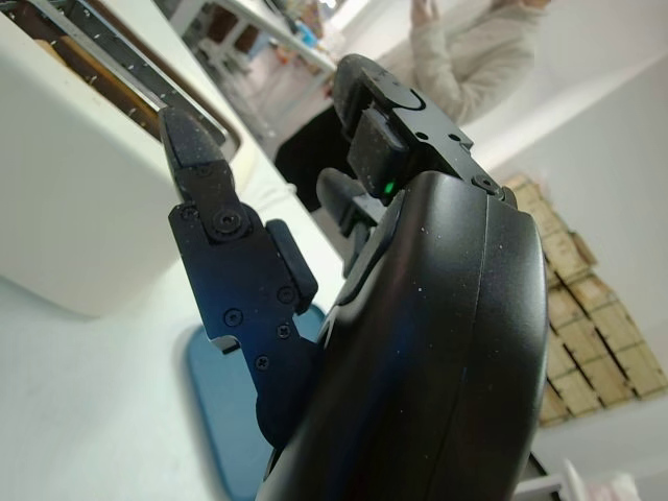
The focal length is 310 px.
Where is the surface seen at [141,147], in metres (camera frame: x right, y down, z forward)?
(-0.089, -0.048, 0.153)

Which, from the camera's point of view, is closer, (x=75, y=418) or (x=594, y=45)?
(x=75, y=418)

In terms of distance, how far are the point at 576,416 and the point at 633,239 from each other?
1657 mm

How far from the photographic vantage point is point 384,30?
3.17 meters

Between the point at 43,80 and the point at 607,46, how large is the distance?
138.72 inches

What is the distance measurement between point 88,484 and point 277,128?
3.08 m

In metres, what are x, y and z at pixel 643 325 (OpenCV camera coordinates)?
(2.525, 0.621, 2.431)

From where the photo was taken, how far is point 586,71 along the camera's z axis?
2.46 meters

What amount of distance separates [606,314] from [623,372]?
0.53m

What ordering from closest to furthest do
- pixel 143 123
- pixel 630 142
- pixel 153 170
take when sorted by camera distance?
1. pixel 153 170
2. pixel 143 123
3. pixel 630 142

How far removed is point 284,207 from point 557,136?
272.2cm

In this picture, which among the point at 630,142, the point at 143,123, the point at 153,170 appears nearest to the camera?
the point at 153,170

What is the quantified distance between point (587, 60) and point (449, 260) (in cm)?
347.5

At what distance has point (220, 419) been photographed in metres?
0.27

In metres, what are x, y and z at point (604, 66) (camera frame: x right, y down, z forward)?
(2.184, -1.411, 2.389)

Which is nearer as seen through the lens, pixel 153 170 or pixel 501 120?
pixel 153 170

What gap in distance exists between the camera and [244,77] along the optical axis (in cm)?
326.6

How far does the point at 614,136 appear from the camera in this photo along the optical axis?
7.467 ft

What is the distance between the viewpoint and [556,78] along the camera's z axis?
257.9 centimetres

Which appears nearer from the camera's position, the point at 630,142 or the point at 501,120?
the point at 630,142

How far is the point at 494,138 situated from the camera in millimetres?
2893

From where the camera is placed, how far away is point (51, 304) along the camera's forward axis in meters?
0.22

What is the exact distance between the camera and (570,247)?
249.4 cm
